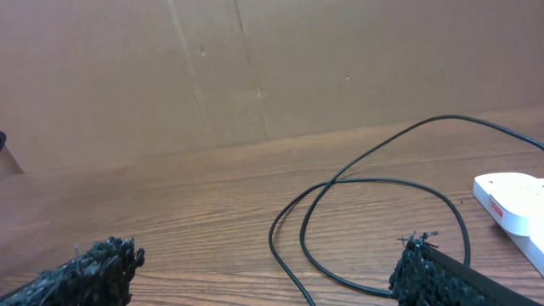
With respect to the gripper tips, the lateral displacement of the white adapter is 25.2 centimeters right.
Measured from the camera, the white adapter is 28.8 centimeters away.
